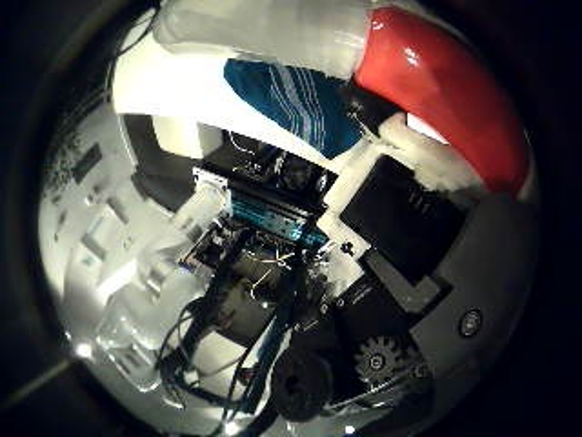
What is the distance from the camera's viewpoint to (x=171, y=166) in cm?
152.6

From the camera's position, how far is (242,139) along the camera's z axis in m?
0.96

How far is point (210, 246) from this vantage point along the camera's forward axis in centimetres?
54.9

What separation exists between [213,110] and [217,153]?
0.99 meters

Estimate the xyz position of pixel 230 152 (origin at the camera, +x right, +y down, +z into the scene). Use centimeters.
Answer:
(-50.1, -53.9, 105.3)

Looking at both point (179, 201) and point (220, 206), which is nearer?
point (220, 206)

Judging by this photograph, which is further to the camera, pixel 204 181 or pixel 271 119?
pixel 204 181

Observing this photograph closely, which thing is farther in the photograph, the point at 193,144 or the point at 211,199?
the point at 193,144

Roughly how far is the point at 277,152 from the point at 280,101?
253 mm

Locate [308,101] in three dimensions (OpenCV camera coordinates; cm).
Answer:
(2.8, -16.8, 16.5)

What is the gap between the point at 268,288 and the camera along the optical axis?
1.09 m

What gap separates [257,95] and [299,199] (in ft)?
0.87

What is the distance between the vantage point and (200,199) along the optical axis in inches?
13.68

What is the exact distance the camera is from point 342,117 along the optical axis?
0.17 meters

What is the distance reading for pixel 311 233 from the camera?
1.358ft

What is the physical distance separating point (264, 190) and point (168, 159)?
210.7 centimetres

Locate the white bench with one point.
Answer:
(164,88)

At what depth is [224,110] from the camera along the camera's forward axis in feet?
0.87
